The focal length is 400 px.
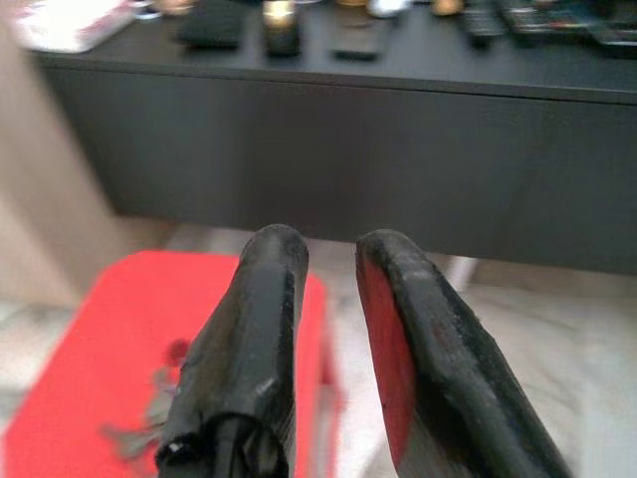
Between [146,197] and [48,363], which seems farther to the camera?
[146,197]

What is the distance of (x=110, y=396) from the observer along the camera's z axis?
1.219ft

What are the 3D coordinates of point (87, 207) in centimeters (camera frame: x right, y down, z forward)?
(-45.2, -5.7, 78.7)

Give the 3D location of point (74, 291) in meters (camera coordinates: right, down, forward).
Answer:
(-0.491, 0.111, 0.810)

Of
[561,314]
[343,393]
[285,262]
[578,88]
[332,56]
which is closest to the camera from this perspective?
[285,262]

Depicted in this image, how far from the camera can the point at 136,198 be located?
0.831 m

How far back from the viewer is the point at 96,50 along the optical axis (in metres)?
0.634

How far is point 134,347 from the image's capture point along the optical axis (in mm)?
408

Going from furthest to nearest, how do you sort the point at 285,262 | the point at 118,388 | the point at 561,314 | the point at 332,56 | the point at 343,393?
1. the point at 561,314
2. the point at 343,393
3. the point at 332,56
4. the point at 118,388
5. the point at 285,262

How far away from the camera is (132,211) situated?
86.4 centimetres

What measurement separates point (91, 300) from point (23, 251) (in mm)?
412

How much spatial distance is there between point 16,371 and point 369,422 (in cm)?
74.4

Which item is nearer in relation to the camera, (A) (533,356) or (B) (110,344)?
(B) (110,344)

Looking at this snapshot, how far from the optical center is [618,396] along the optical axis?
794 millimetres

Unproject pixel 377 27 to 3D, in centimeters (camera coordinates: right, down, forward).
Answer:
(10.2, -35.0, 66.8)

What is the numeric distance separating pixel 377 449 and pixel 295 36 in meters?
0.713

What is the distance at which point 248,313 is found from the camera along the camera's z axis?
6.1cm

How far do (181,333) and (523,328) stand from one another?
2.543ft

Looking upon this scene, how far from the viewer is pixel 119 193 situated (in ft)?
2.730

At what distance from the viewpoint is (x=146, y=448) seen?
0.335 m

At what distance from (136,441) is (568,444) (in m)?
0.766

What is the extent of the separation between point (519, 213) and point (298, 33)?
459 millimetres

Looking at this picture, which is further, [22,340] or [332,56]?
[22,340]
